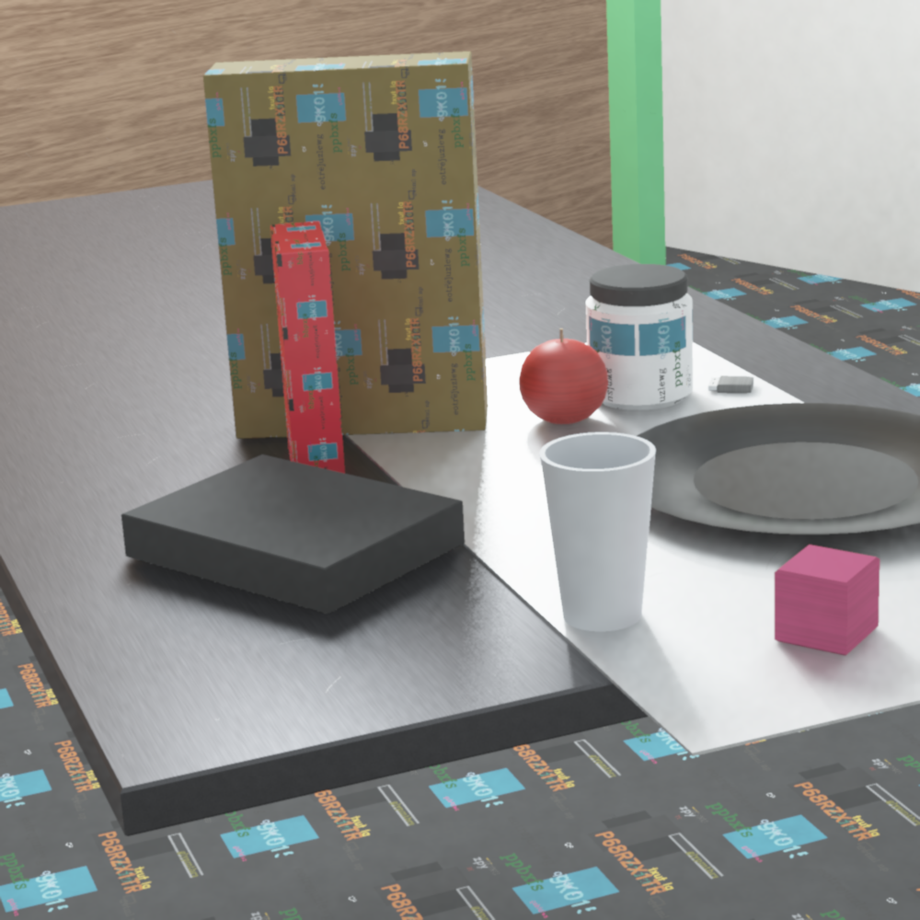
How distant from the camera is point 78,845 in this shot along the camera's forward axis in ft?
8.96

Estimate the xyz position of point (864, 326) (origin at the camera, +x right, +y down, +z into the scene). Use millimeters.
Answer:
(912, -302, 4771)

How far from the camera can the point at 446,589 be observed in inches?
51.33

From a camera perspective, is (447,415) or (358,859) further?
(358,859)

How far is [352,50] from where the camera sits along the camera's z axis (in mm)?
4695

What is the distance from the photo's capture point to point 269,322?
1558mm

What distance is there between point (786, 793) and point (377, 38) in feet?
8.15

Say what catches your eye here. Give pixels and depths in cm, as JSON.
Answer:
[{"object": "cup", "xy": [599, 525], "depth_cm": 119.9}, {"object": "jar", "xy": [642, 334], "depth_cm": 158.1}]

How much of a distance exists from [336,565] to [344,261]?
1.122ft

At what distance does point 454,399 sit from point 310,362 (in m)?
0.15

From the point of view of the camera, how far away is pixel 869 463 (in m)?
1.46

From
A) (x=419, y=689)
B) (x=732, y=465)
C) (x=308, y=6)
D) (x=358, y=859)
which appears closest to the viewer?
(x=419, y=689)

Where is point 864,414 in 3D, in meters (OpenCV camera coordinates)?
(0.292, -0.033, 1.528)

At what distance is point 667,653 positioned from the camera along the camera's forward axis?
1195 mm

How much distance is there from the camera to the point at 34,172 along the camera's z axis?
4191mm

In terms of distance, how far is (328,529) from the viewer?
4.333 feet

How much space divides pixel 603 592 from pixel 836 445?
1.136 feet

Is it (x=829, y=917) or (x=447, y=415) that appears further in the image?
(x=829, y=917)
